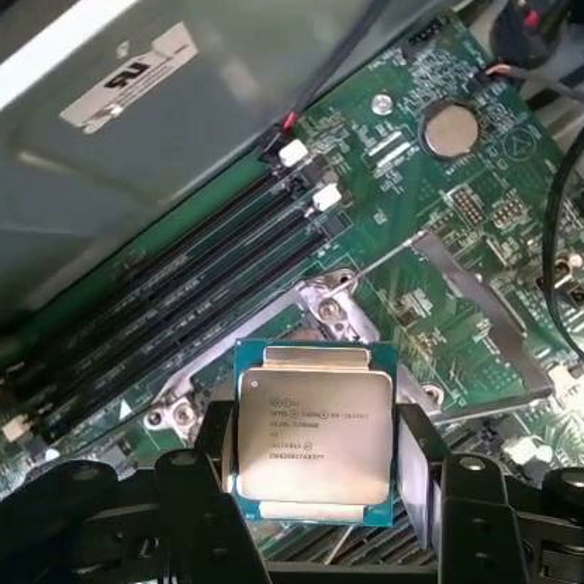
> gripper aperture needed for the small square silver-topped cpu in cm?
3.8
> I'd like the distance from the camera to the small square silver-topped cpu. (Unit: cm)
13.8
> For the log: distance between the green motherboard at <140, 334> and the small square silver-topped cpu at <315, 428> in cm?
10.6
